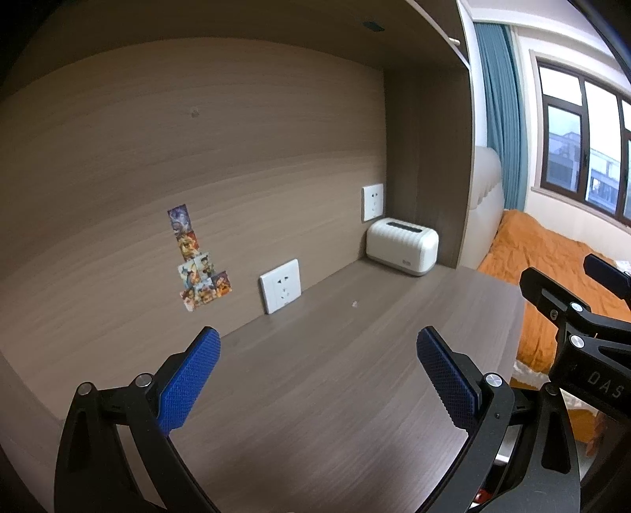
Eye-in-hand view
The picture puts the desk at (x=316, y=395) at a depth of 30 cm.
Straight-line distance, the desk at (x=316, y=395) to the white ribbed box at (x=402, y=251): 37 cm.
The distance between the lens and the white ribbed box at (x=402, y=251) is 54 cm.
